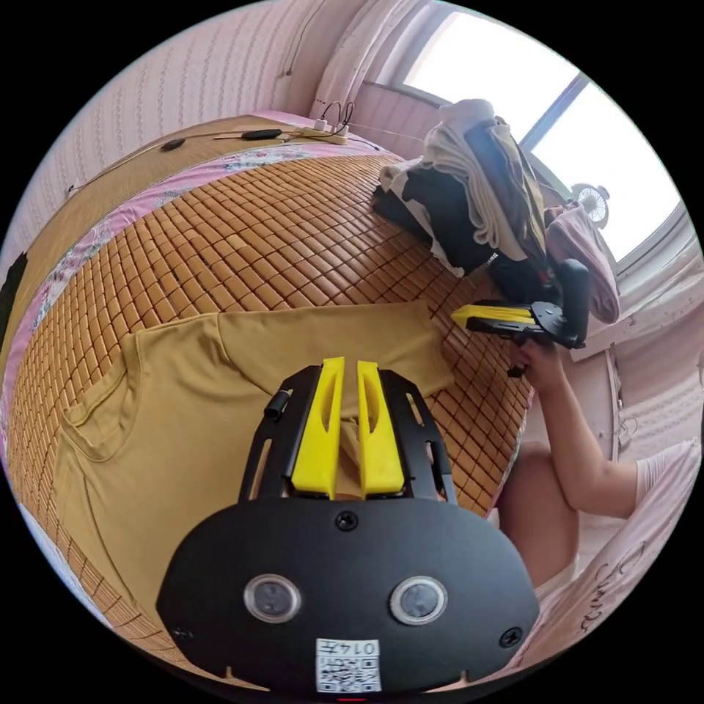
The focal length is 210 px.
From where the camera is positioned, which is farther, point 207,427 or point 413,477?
point 207,427

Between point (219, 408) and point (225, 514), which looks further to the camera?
point (219, 408)

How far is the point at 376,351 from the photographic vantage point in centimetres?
26.1

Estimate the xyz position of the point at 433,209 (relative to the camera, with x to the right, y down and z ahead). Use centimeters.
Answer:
(14.5, -28.4, 31.4)

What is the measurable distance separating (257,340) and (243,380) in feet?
0.160

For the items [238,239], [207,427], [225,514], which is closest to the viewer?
[225,514]

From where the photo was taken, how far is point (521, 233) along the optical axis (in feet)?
0.781

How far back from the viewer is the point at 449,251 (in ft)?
1.190

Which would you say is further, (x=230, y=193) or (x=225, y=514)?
(x=230, y=193)

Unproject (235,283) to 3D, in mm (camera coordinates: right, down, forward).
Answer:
(-169, -106, 246)

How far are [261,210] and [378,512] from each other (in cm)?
45.1

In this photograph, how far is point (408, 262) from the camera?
14.31 inches

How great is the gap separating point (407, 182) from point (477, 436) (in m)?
0.456

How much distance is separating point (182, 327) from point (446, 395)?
14.66 inches

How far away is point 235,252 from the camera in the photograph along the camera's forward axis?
26.0 centimetres

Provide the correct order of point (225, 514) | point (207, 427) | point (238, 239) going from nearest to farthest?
point (225, 514) → point (207, 427) → point (238, 239)

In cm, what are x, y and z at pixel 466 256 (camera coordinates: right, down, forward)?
(22.2, -21.2, 35.7)

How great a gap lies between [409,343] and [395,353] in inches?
1.17

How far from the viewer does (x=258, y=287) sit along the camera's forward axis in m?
0.255

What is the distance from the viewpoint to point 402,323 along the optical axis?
0.293 metres

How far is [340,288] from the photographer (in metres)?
0.294

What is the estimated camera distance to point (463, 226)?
316mm

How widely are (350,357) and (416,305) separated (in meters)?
0.151
